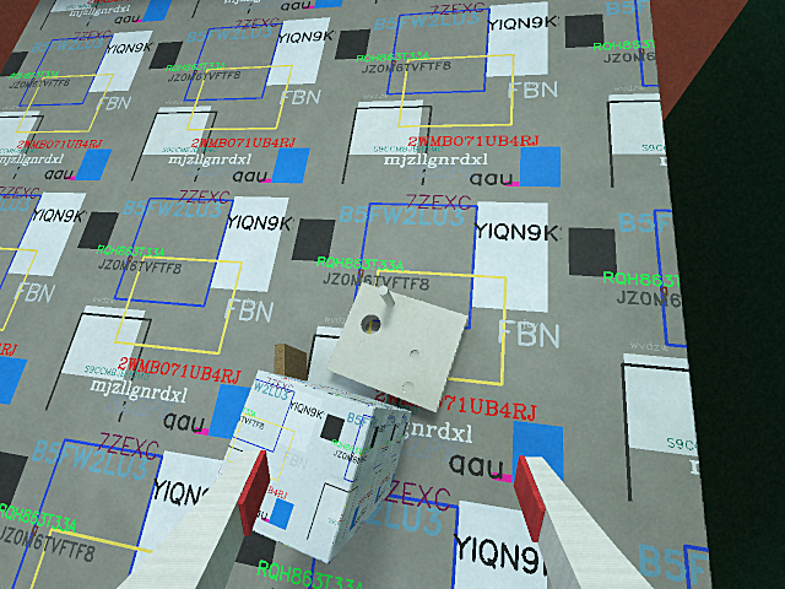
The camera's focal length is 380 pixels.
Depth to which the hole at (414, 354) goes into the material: 0.005 m
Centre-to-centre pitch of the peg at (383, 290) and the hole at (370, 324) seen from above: 0.032 m
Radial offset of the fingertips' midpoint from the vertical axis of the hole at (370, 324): 0.130 m
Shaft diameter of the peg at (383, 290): 0.010 m
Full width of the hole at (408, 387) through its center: 0.012 m
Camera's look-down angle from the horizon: 70 deg
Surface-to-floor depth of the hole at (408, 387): 0.003 m
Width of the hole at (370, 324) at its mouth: 0.022 m
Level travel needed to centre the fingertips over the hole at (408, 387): 0.051 m
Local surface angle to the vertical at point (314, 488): 90 deg
